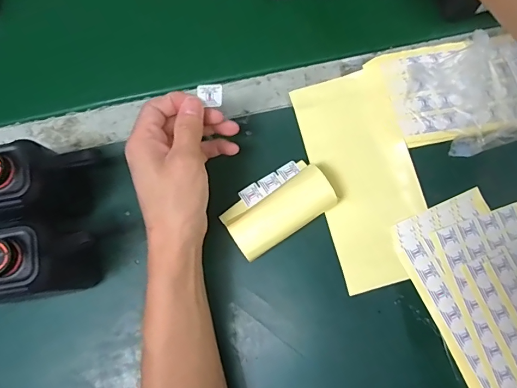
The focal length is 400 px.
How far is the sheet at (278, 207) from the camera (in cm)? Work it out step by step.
Edge pixels: (233, 239), (326, 177)
Actual span ≈ 10.3 cm
Span in pixels = √((326 − 233)² + (239 − 177)²) = 112 px
Distance from the camera = focal length × actual span ÷ span in pixels = 400 × 10.3 ÷ 112 = 36.8 cm
